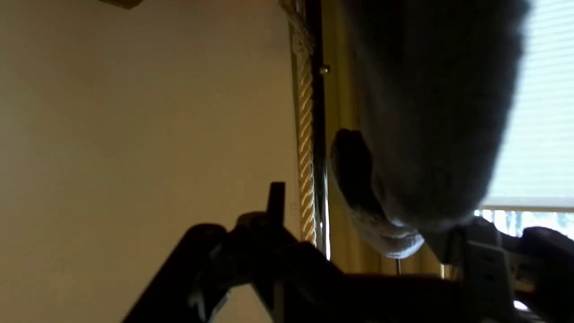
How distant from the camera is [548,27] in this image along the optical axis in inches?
36.22

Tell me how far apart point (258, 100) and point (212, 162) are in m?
0.290

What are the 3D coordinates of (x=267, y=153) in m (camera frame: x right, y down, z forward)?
(-0.085, -0.035, 1.270)

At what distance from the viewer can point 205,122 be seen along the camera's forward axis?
1200 mm

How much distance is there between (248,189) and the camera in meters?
1.285

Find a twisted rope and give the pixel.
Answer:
[306,148]

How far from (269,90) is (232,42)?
21.6 cm

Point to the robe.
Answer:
(430, 157)

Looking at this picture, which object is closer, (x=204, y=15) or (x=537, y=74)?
(x=537, y=74)

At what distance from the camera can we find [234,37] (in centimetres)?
119.4

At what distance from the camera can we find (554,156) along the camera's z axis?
91.7 cm

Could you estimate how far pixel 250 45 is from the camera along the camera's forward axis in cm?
121.1

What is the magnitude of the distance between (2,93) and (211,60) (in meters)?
0.603

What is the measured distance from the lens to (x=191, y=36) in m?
1.127

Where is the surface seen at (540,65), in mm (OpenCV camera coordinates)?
(709, -274, 929)

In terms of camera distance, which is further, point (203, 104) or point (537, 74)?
point (203, 104)

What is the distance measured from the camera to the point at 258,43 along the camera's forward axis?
1.214 metres

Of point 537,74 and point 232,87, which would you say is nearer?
point 537,74

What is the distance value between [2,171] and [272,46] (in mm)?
931
